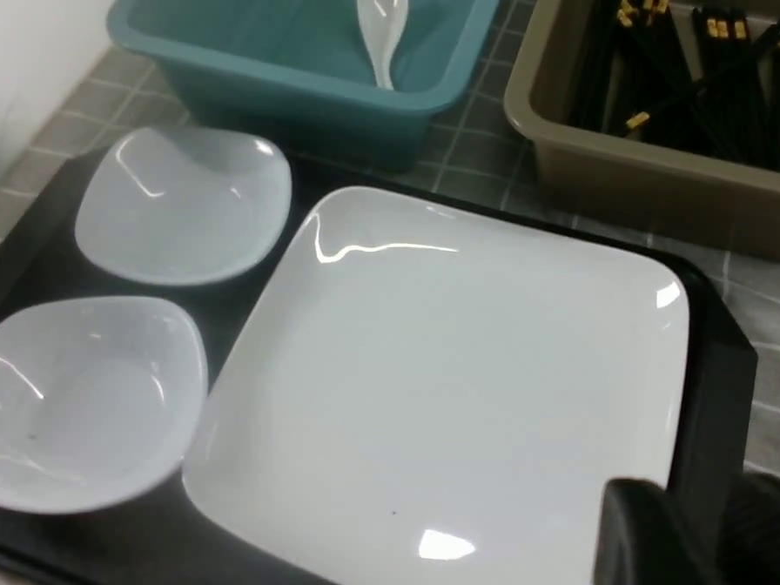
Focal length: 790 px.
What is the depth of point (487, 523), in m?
0.401
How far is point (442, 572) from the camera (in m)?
0.386
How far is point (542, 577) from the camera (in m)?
0.383
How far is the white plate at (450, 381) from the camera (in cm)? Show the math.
Real size ≈ 24.3 cm
Edge pixels: (238, 337), (666, 480)
Size in pixels = √((666 - 238)² + (480 - 337)²) = 451 px
Distance = focal length × real size / size in pixels = 790 × 24.3 / 451 = 42.6 cm
